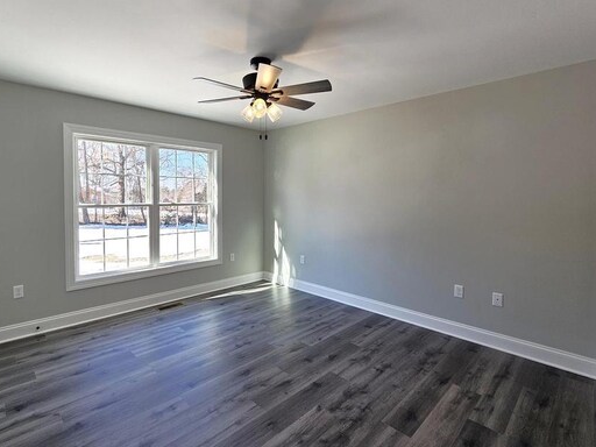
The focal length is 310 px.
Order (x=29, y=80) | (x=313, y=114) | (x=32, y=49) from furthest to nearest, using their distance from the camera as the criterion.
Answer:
(x=313, y=114) > (x=29, y=80) > (x=32, y=49)

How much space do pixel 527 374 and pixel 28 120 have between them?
5.05 m

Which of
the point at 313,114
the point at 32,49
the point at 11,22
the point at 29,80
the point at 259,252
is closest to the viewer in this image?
the point at 11,22

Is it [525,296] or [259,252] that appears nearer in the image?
[525,296]

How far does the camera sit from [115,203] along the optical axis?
3569 millimetres

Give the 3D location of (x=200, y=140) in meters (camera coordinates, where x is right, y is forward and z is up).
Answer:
(-1.40, 4.26, 1.19)

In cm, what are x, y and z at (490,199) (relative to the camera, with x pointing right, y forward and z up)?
(182, 314, 24)

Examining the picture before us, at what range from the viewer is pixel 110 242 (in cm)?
355

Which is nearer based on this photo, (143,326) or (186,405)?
(186,405)

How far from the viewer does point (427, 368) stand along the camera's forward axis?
279cm

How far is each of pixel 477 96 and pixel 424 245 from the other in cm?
159

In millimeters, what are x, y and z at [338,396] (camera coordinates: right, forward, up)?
(274, 2353, -1236)

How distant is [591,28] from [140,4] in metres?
2.84

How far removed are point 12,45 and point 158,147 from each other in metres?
1.89

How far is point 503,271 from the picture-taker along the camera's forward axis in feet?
10.3

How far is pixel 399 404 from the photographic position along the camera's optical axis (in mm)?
2302

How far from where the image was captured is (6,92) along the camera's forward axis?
2663mm

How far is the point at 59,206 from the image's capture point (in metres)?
3.09

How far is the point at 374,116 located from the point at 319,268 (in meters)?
2.17

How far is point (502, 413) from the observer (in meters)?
2.26

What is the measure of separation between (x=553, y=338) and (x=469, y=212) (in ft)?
4.03

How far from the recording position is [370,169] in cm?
392

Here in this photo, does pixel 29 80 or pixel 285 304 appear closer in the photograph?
pixel 29 80
